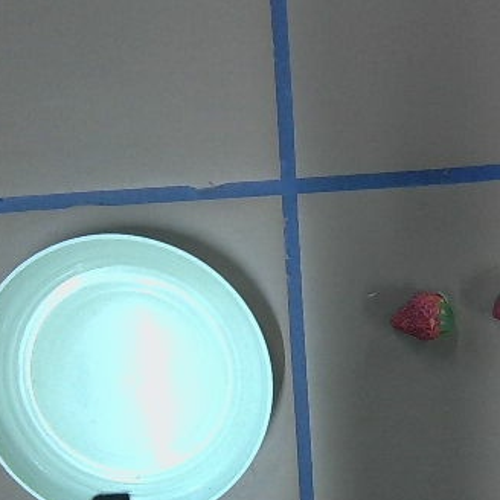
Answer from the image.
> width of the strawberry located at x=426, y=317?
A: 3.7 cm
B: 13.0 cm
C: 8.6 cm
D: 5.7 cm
A
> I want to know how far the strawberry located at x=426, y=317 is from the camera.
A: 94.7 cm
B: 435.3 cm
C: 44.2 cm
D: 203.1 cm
C
